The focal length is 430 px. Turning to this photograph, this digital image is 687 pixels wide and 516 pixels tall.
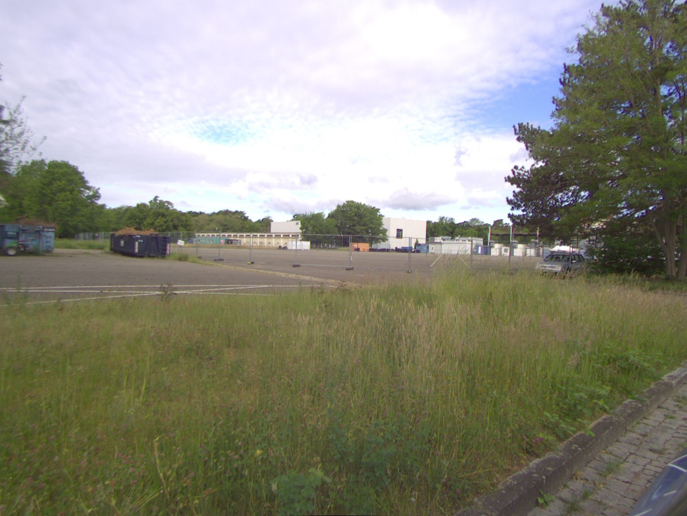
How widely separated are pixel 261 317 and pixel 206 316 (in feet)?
3.27

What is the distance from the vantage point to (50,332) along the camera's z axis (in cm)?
481

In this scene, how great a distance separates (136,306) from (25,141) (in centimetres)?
2292

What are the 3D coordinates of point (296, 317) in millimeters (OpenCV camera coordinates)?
(-711, 852, 6373)

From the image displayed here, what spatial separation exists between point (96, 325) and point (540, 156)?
23990mm

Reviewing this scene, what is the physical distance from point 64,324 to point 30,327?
1.62 ft

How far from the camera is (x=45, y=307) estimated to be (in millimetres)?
6526

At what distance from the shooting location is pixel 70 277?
11.9m

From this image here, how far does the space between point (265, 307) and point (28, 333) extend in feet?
10.3

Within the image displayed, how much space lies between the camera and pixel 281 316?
6.07 m

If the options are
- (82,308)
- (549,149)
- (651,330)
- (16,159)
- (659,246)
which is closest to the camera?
(82,308)

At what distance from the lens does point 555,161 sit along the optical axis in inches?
952

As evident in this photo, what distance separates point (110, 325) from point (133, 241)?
26613mm

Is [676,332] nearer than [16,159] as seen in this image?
Yes

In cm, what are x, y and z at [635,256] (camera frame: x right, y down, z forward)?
(1385, -9, 2037)

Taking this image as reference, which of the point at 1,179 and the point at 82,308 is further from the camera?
the point at 1,179

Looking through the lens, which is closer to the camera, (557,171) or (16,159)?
(16,159)

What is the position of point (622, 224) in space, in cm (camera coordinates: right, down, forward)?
(1427, -164, 2195)

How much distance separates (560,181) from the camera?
27.6m

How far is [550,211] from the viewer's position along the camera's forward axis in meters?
28.4

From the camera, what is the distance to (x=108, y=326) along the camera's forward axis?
5.16m

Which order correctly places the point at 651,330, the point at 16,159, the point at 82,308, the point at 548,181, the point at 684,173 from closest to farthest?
1. the point at 82,308
2. the point at 651,330
3. the point at 684,173
4. the point at 16,159
5. the point at 548,181

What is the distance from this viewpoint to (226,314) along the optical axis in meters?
5.49
